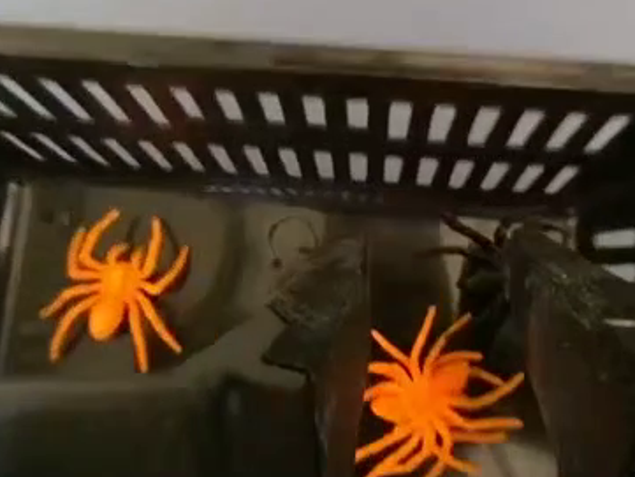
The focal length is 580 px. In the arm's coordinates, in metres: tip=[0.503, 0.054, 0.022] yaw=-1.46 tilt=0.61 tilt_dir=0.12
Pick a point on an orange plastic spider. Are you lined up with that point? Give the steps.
Orange plastic spider: pixel (426, 393)
Going straight down, the gripper lands at: (431, 272)
Offset right in the picture ≈ -0.001 m
Offset up in the picture ≈ -0.024 m
Picture right, in the arm's axes = (cos(yaw), sin(yaw)) = (cos(-1.46), sin(-1.46)) = (0.111, -0.994)
Picture up, in the arm's axes = (-sin(yaw), cos(yaw)) = (0.994, 0.111)
Move = offset right × picture right + offset up × picture up = -0.001 × (0.111, -0.994) + (-0.024) × (0.994, 0.111) = (-0.024, -0.002) m
Goal = tip + move = (0.503, 0.054) + (-0.024, -0.002) = (0.479, 0.052) m
Length of the move = √((-0.024)² + (-0.002)²) = 0.024 m
Lined up (within 0.02 m)? 0.024 ≥ 0.02, so no
